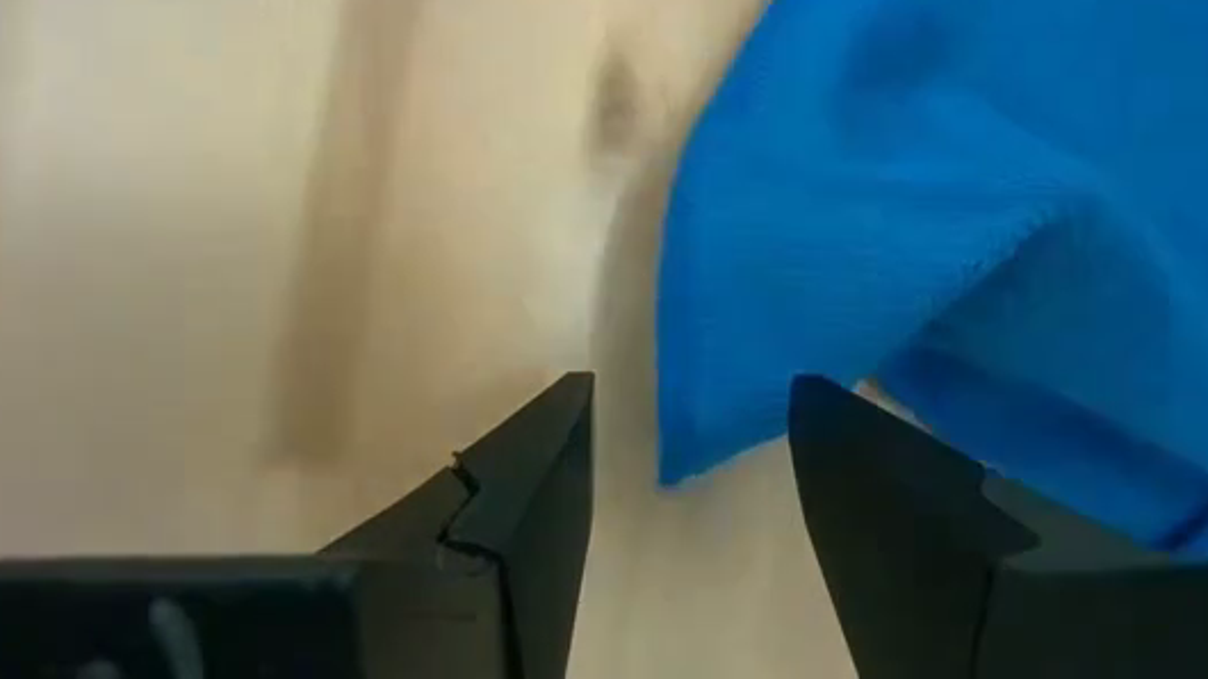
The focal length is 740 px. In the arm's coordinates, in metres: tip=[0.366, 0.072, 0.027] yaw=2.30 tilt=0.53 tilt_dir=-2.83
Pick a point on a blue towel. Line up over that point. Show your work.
Blue towel: pixel (1010, 213)
Going straight down, the gripper lands at: (690, 403)
Error right in the picture ~ 0.052 m
Error up in the picture ~ 0.031 m
Picture right, in the arm's axes = (cos(yaw), sin(yaw)) = (cos(2.30), sin(2.30)) = (-0.666, 0.746)
Picture up, in the arm's axes = (-sin(yaw), cos(yaw)) = (-0.746, -0.666)
Move = error right * picture right + error up * picture up = 0.052 * (-0.666, 0.746) + 0.031 * (-0.746, -0.666) = (-0.058, 0.018) m
Target = tip + move = (0.366, 0.072) + (-0.058, 0.018) = (0.308, 0.090) m
Length of the move = sqrt((-0.058)**2 + 0.018**2) = 0.061 m
Lined up before moving (within 0.02 m)? 0.061 >= 0.02, so no
